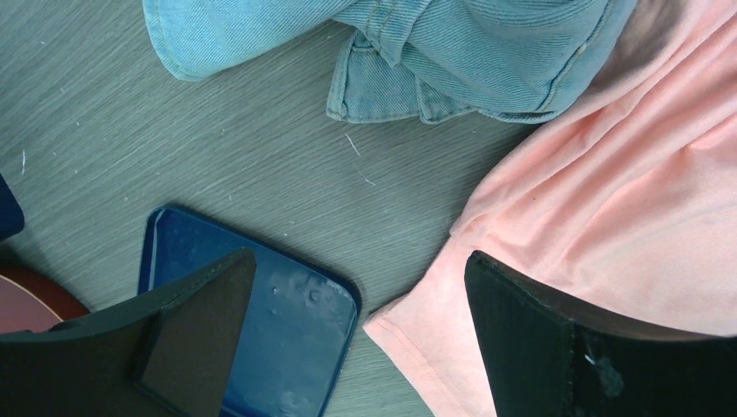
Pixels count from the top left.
the depth move for the blue tray near [305, 301] to reach the denim cloth near [443, 58], relative to the camera, is closer
Answer: to be horizontally centred in the photo, the pink cloth near [602, 208] moves left.
From the camera's view, the hand is located, with respect to the blue tray near [305, 301], on the right.
From the camera's view, the denim cloth near [443, 58] is located, with respect to the hand, on the right.
the on-screen vertical direction for getting the blue tray near [305, 301] to the denim cloth near [443, 58] is up
